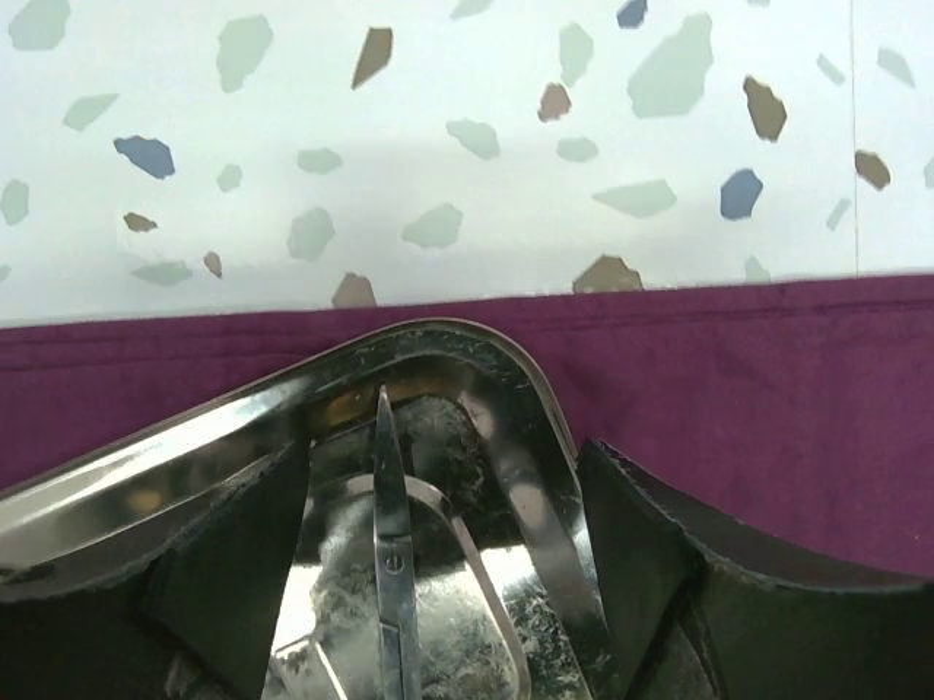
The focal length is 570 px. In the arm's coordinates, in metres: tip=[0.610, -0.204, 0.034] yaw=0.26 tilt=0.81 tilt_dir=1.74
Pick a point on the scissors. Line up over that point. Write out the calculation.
Scissors: at (400, 655)
Going straight down, the gripper lands at: (443, 443)
Offset right in the image ≈ -0.012 m
Offset up in the image ≈ -0.059 m
Image right, in the arm's axes = (cos(yaw), sin(yaw)) = (cos(0.26), sin(0.26)) = (0.966, 0.257)
Image up, in the arm's axes = (-sin(yaw), cos(yaw)) = (-0.257, 0.966)
Move = offset right × image right + offset up × image up = -0.012 × (0.966, 0.257) + (-0.059) × (-0.257, 0.966) = (0.004, -0.060) m
New position = tip + move = (0.610, -0.204) + (0.004, -0.060) = (0.614, -0.264) m
Length of the move = √(0.004² + (-0.060)²) = 0.060 m
Lined up before moving (within 0.02 m)? 0.060 ≥ 0.02, so no
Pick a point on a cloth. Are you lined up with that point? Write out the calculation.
Cloth: at (777, 401)
Going straight down, the gripper lands at: (443, 443)
Offset right in the image ≈ 0.099 m
Offset up in the image ≈ 0.011 m
Image right, in the arm's axes = (cos(yaw), sin(yaw)) = (cos(0.26), sin(0.26)) = (0.966, 0.257)
Image up, in the arm's axes = (-sin(yaw), cos(yaw)) = (-0.257, 0.966)
Move = offset right × image right + offset up × image up = 0.099 × (0.966, 0.257) + 0.011 × (-0.257, 0.966) = (0.093, 0.036) m
New position = tip + move = (0.610, -0.204) + (0.093, 0.036) = (0.703, -0.168) m
Length of the move = √(0.093² + 0.036²) = 0.100 m
Lined up (within 0.02 m)? 0.100 ≥ 0.02, so no
